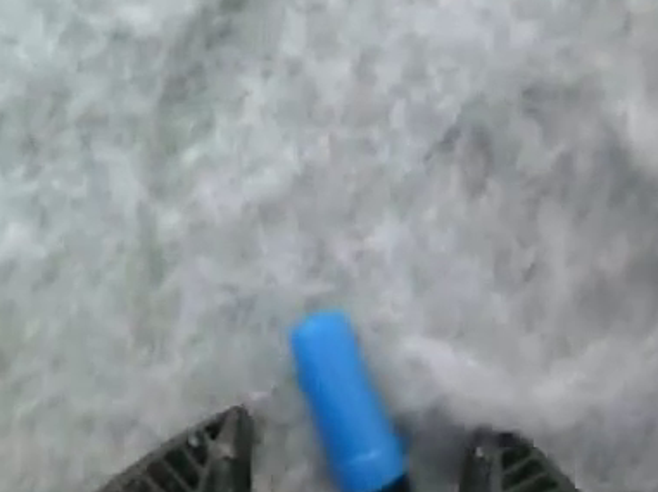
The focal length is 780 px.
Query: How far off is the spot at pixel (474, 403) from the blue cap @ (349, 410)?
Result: Approximately 0.022 metres.
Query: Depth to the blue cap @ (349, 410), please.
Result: Looks like 0.122 metres.
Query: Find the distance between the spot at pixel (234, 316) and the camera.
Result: Estimated at 0.128 metres.
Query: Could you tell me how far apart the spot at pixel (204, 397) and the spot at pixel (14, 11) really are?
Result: My estimate is 0.069 metres.
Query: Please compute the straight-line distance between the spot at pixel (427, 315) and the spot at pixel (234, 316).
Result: approx 0.032 metres
